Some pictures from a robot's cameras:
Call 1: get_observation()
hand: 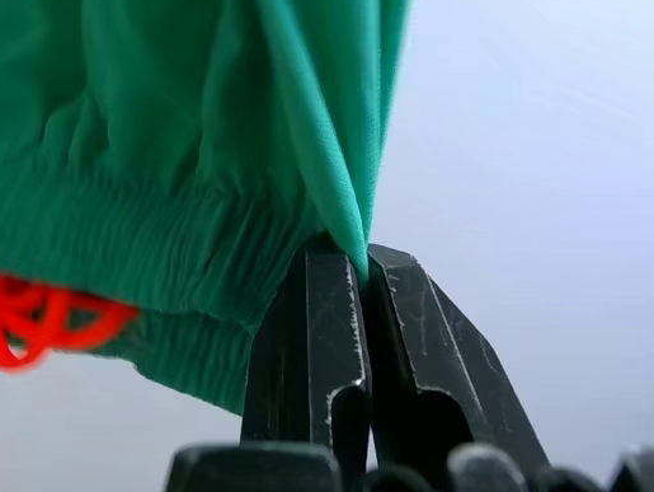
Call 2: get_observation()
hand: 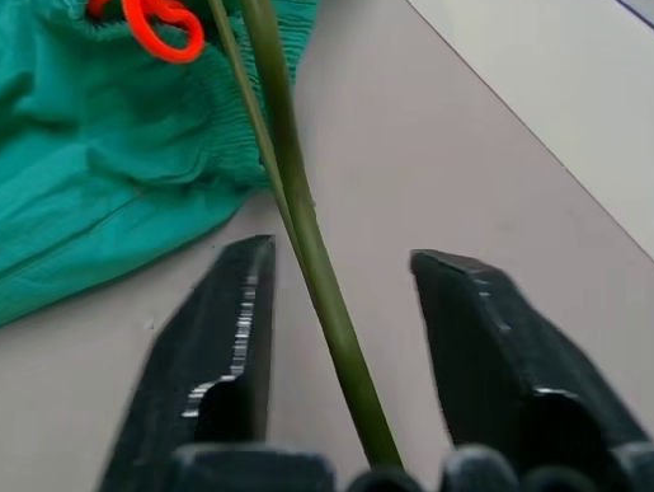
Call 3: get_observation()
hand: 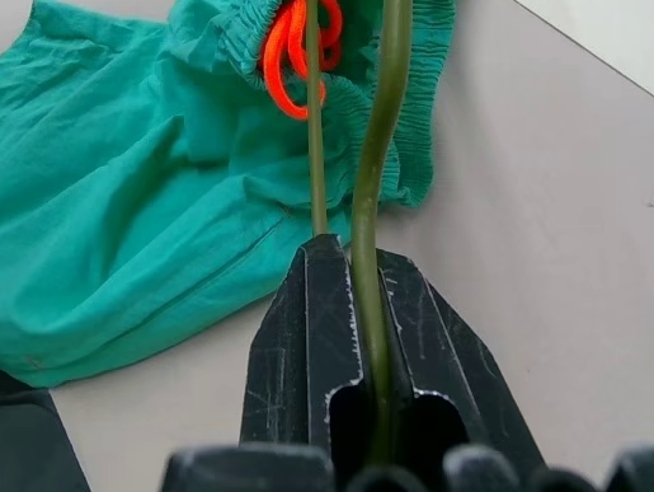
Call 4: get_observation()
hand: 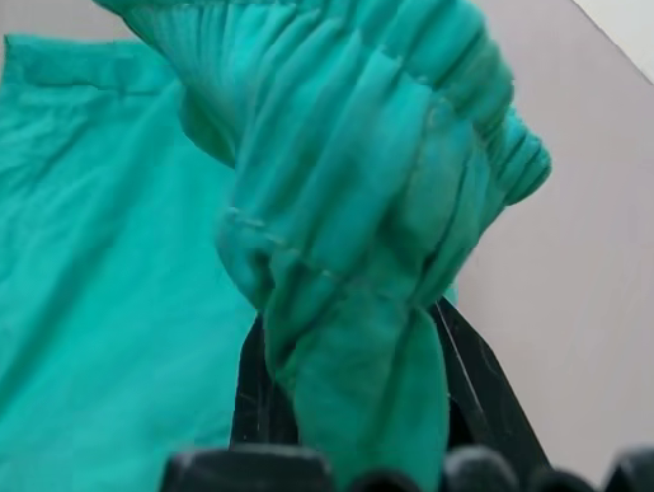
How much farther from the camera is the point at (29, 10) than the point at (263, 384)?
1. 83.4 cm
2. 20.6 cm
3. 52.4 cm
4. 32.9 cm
2.

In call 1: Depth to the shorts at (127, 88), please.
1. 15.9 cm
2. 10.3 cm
2.

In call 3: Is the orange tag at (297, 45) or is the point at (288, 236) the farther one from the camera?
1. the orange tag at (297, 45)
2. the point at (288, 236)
2.

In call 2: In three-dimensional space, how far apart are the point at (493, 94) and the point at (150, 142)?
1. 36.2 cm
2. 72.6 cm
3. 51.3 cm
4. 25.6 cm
4.

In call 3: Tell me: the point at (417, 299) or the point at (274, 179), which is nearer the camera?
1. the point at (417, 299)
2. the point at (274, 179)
1.

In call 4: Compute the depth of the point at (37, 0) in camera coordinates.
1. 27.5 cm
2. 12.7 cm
1.

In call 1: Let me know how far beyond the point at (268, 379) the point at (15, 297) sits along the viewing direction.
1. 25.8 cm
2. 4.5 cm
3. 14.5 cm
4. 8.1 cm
2.

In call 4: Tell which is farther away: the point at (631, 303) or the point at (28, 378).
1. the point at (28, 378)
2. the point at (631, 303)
2.

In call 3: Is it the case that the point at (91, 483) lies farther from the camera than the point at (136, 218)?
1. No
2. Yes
1.

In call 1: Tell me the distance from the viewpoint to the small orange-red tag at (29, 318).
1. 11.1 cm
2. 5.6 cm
1.

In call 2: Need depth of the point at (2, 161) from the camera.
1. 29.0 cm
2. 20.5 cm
2.

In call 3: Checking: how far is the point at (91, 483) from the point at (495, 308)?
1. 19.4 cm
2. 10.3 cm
1.

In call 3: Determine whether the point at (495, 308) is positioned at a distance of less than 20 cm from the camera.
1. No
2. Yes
1.

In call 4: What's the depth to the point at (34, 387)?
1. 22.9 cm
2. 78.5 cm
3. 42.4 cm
1.

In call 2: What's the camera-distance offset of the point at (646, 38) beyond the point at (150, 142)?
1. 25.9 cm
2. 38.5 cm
1.

